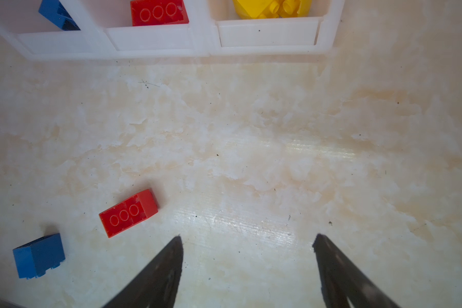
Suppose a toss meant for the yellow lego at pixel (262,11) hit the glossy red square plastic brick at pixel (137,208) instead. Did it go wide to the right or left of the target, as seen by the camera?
left

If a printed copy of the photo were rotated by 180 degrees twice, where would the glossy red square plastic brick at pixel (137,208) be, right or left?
left

